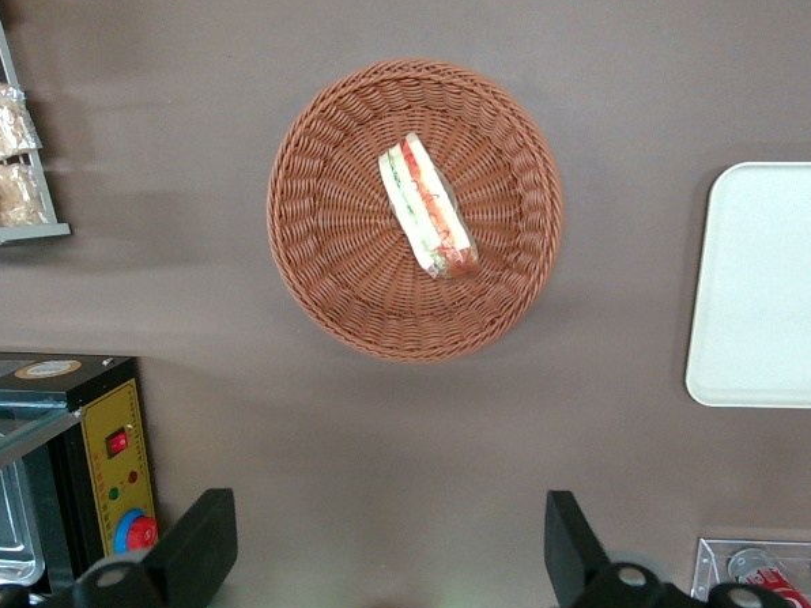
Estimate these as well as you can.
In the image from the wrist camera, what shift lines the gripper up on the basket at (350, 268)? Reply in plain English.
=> 3.0 in left and 1.9 in up to line up with the basket.
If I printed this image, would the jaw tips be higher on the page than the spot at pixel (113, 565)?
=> Yes.
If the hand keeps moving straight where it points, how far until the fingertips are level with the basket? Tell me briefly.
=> Around 17.0 in to go.
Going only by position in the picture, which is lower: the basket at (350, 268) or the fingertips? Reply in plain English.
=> The fingertips are lower in the picture.
